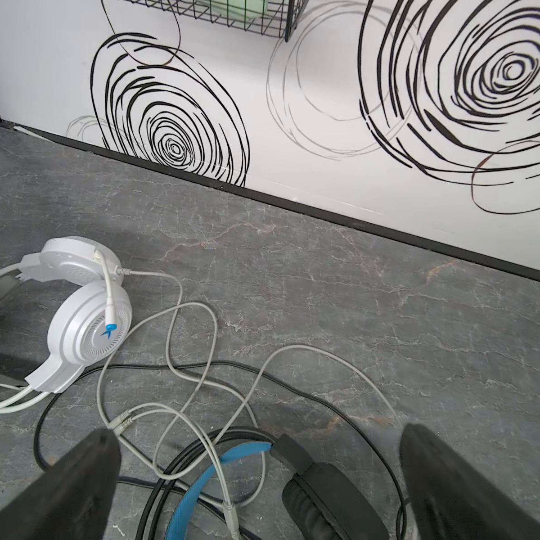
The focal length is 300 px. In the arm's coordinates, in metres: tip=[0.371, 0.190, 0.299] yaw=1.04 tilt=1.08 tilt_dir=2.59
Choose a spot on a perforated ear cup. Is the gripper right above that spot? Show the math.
Perforated ear cup: at (302, 509)
Spot straight below the gripper: (244, 479)
Gap right in the image ≈ 0.048 m
Gap up in the image ≈ -0.023 m
Image right, in the arm's axes = (cos(yaw), sin(yaw)) = (cos(1.04), sin(1.04)) = (0.506, 0.862)
Image up, in the arm's axes = (-sin(yaw), cos(yaw)) = (-0.862, 0.506)
Move = gap right × image right + gap up × image up = 0.048 × (0.506, 0.862) + (-0.023) × (-0.862, 0.506) = (0.044, 0.030) m
Target = tip + move = (0.371, 0.190) + (0.044, 0.030) = (0.415, 0.220) m
Length of the move = √(0.044² + 0.030²) = 0.053 m
Lined up (within 0.02 m)? 0.053 ≥ 0.02, so no
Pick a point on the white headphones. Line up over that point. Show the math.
White headphones: at (89, 325)
Spot straight below the gripper: (244, 479)
Gap right in the image ≈ -0.160 m
Gap up in the image ≈ 0.121 m
Image right, in the arm's axes = (cos(yaw), sin(yaw)) = (cos(1.04), sin(1.04)) = (0.506, 0.862)
Image up, in the arm's axes = (-sin(yaw), cos(yaw)) = (-0.862, 0.506)
Move = gap right × image right + gap up × image up = -0.160 × (0.506, 0.862) + 0.121 × (-0.862, 0.506) = (-0.185, -0.077) m
Target = tip + move = (0.371, 0.190) + (-0.185, -0.077) = (0.186, 0.113) m
Length of the move = √((-0.185)² + (-0.077)²) = 0.200 m
Lined up before moving (within 0.02 m)? 0.200 ≥ 0.02, so no
